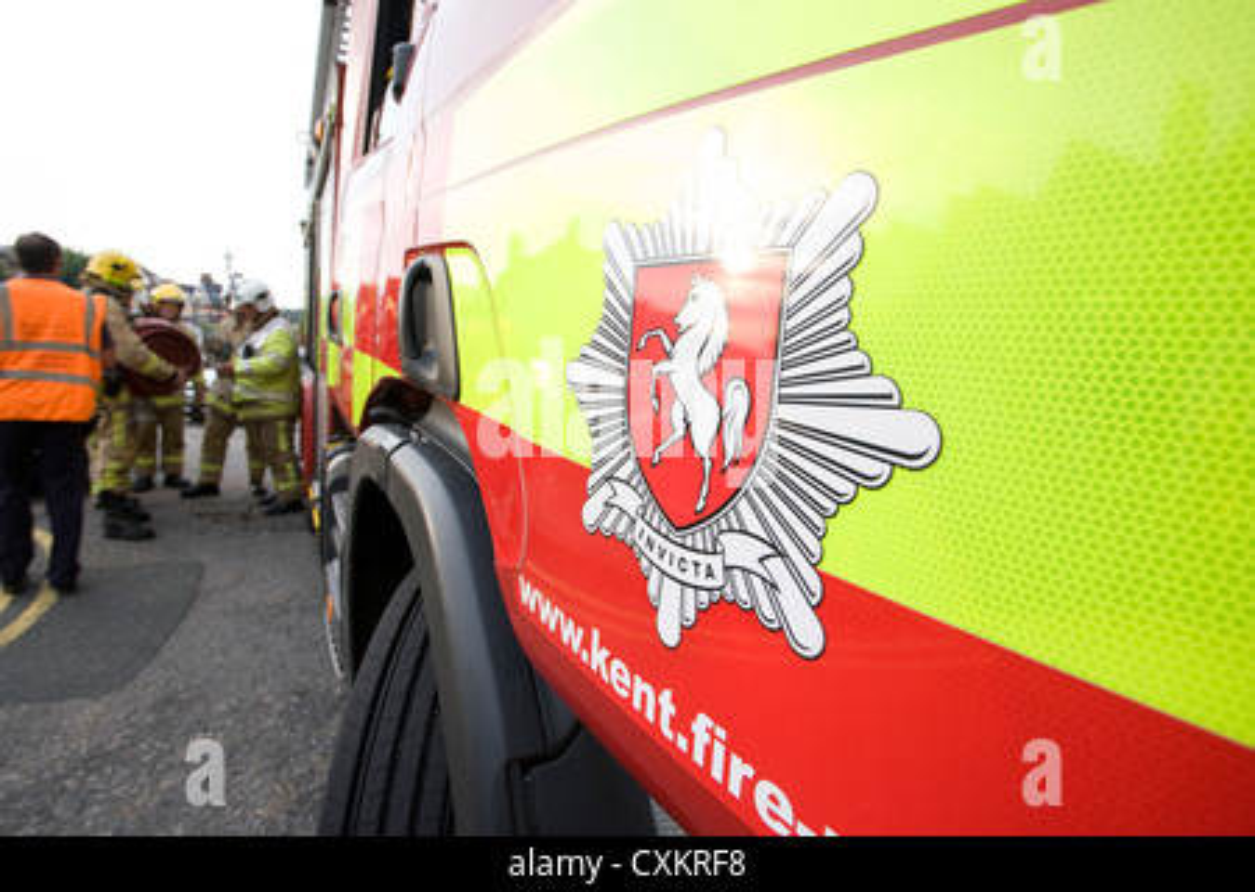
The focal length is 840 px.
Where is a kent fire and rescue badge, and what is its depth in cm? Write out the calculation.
Position in the image: (734, 400)
Edges: (723, 137), (729, 600)
Apparent size = √((729 − 723)² + (600 − 137)²) = 463 px
Real size ≈ 50.4 cm
Distance = focal length × real size ÷ apparent size = 840 × 50.4 ÷ 463 = 91.4 cm
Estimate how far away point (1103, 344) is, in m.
0.67
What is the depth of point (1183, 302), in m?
0.65
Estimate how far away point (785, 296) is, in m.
0.86
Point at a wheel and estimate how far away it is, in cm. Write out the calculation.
Position in the image: (391, 737)
Edges: (383, 834), (411, 572)
Apparent size = √((411 − 383)² + (834 − 572)²) = 263 px
Real size ≈ 51.3 cm
Distance = focal length × real size ÷ apparent size = 840 × 51.3 ÷ 263 = 163.8 cm
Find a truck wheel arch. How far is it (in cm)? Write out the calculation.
Position in the image: (472, 648)
Edges: (363, 433), (567, 832)
Apparent size = √((567 − 363)² + (832 − 433)²) = 448 px
Real size ≈ 71.8 cm
Distance = focal length × real size ÷ apparent size = 840 × 71.8 ÷ 448 = 134.6 cm
